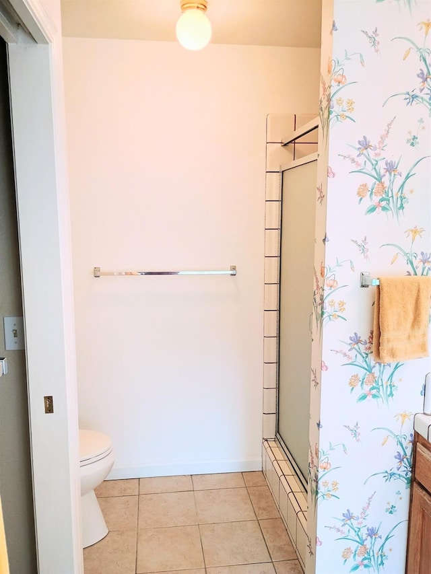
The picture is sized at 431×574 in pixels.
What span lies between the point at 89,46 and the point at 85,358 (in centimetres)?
164

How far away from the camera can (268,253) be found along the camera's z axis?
2660mm

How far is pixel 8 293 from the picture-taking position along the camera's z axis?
4.94 ft

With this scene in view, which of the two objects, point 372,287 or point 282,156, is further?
point 282,156

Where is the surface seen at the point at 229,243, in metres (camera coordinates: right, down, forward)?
(0.08, -0.24, 2.63)

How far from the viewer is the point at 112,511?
241 cm

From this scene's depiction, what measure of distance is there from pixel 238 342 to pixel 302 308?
0.55m

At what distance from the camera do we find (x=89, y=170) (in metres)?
2.49

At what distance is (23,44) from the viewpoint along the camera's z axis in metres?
1.38

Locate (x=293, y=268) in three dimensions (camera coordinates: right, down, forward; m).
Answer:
(0.40, -0.10, 2.45)

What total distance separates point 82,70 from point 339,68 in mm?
1431

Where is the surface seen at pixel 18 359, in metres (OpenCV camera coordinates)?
(-0.64, 0.23, 1.53)

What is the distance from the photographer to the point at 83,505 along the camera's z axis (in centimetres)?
215

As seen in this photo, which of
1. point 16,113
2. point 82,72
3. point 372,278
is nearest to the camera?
point 16,113

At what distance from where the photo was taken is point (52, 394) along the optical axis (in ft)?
4.91

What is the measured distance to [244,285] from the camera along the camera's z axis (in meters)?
2.67

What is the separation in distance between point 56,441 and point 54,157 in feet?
2.95

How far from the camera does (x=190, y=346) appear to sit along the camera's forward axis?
105 inches

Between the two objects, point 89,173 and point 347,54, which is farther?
point 89,173

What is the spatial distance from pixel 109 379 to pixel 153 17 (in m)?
1.84

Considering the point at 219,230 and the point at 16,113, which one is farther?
the point at 219,230

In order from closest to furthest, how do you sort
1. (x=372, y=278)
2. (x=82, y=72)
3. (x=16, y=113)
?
(x=16, y=113), (x=372, y=278), (x=82, y=72)

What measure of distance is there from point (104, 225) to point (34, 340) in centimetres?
117
